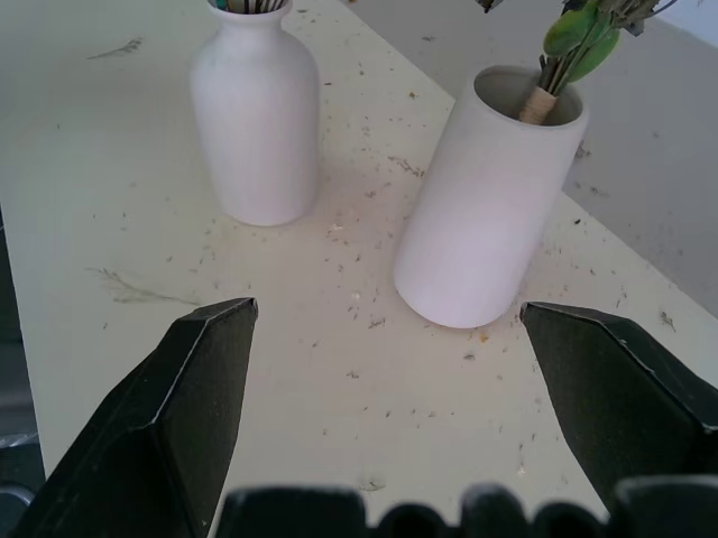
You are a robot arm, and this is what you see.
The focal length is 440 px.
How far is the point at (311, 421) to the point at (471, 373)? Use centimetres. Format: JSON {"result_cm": 10.1}
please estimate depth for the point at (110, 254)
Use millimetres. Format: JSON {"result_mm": 291}
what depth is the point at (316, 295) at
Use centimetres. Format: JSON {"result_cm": 29.1}
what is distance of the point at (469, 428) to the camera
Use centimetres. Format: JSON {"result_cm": 24.9}
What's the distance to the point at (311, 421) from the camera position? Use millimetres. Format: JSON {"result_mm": 242}
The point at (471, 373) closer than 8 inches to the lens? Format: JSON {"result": false}
